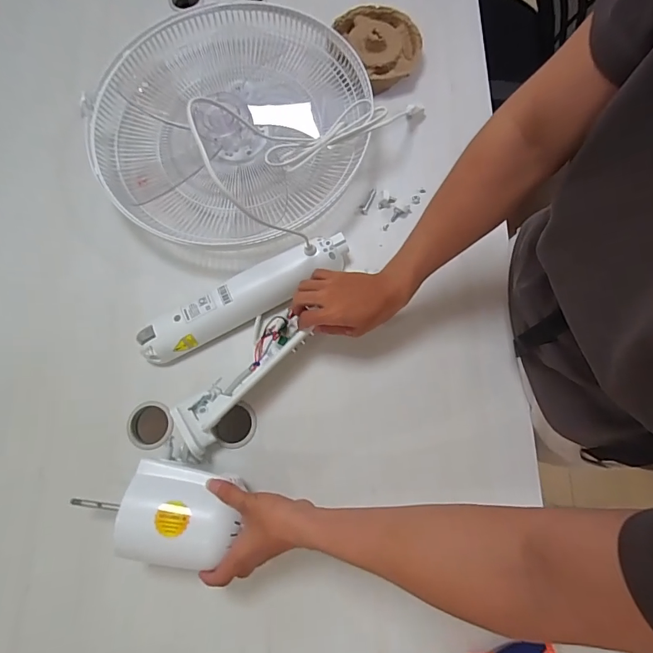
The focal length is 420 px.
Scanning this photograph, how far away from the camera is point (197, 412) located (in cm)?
57.8

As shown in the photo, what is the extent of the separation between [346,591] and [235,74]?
83.5 cm

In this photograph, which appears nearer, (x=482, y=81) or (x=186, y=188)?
(x=186, y=188)

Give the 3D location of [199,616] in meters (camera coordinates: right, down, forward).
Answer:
(-0.179, 0.406, 0.605)

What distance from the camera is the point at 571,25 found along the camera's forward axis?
32.38 inches

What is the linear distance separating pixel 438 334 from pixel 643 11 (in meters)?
0.451

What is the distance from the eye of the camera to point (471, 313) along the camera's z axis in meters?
0.661

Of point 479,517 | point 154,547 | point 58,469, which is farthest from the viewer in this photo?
point 58,469

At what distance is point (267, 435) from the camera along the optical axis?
2.025ft

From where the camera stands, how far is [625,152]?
30.0 centimetres

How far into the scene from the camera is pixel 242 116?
0.651 metres

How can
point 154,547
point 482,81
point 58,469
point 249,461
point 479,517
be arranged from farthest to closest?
1. point 482,81
2. point 58,469
3. point 249,461
4. point 154,547
5. point 479,517

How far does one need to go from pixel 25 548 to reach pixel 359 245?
2.292 feet

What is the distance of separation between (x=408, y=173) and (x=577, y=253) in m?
0.377

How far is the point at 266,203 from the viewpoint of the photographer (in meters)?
0.658

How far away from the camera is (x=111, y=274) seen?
0.712 m

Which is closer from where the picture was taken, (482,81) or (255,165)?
(255,165)

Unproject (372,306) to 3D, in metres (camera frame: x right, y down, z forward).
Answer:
(0.059, -0.027, 0.539)

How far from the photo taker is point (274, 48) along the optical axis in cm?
71.3

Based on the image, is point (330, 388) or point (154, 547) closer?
point (154, 547)

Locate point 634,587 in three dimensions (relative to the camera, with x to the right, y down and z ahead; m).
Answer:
(0.175, 0.147, 0.243)

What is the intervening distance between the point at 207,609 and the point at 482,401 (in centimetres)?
49.6

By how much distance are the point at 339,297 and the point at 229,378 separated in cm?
33.9
